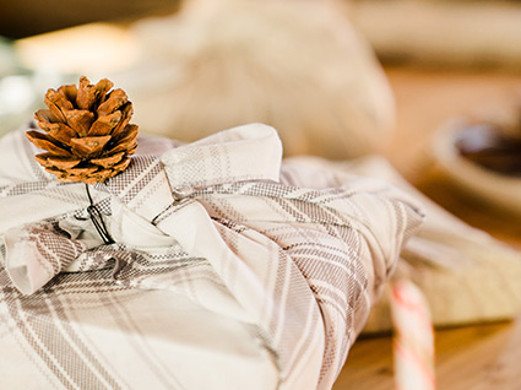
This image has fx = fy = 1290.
The pine cone at x=85, y=131 and the plaid cloth wrapping at x=144, y=305 sit about 7.4 cm from each other.
To grasp the pine cone, the gripper must open about 4.4 cm.
